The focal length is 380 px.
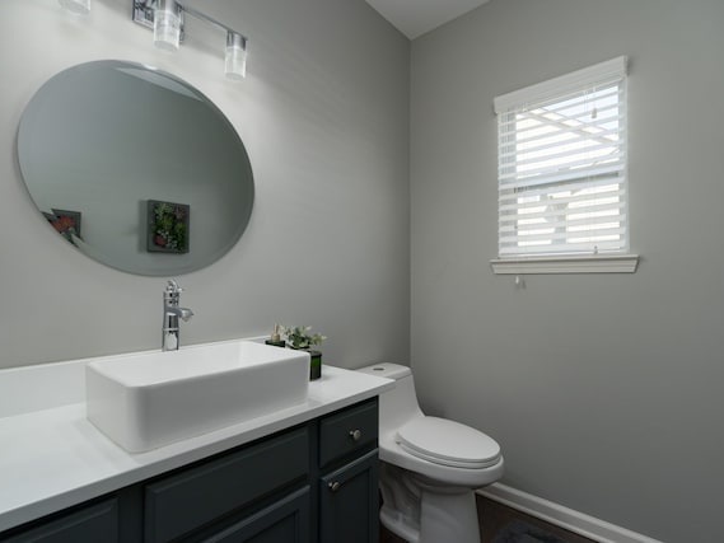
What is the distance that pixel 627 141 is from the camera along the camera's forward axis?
162cm

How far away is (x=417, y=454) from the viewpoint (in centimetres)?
156

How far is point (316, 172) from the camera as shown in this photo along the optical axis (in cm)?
181

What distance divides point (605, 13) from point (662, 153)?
0.72 meters

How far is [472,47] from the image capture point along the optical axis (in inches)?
84.4

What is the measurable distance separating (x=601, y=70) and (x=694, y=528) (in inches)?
77.6

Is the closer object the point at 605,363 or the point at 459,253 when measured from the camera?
the point at 605,363

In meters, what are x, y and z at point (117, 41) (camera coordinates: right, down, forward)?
(-0.75, -0.71, 1.20)

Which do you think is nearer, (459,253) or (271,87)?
(271,87)

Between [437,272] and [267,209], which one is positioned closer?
[267,209]

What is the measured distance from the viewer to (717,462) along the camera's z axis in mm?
1422

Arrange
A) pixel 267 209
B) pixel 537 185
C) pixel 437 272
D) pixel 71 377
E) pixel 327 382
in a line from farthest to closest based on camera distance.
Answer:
1. pixel 437 272
2. pixel 537 185
3. pixel 267 209
4. pixel 327 382
5. pixel 71 377

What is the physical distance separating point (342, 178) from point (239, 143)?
595 mm

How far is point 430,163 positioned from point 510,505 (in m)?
1.96

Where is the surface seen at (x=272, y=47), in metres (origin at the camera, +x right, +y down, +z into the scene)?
(-0.38, -0.95, 1.62)

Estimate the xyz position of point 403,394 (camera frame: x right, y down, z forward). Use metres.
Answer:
(0.22, 0.64, 1.97)

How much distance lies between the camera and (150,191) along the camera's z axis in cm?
127

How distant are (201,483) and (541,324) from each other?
1638 mm

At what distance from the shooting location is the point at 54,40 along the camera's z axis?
1.09 m

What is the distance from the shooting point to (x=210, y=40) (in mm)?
1414

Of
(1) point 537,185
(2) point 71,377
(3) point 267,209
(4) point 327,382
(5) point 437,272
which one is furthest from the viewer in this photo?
(5) point 437,272

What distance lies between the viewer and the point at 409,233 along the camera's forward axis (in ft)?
7.91

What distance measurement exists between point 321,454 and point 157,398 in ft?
1.58
